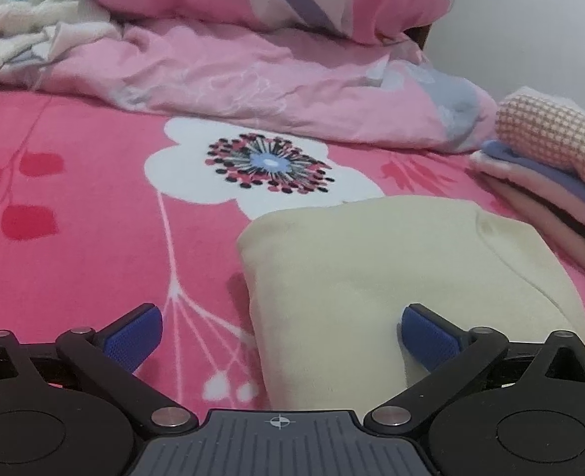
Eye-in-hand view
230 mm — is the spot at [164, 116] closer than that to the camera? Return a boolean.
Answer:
false
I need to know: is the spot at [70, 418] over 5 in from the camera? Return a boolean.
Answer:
false
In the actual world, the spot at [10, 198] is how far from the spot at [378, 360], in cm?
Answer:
My estimate is 27.7 cm.
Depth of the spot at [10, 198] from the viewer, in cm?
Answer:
22.7 cm, roughly.
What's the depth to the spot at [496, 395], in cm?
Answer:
Around 6.5 cm.
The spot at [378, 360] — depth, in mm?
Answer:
The camera is 130 mm from the spot at [378, 360].
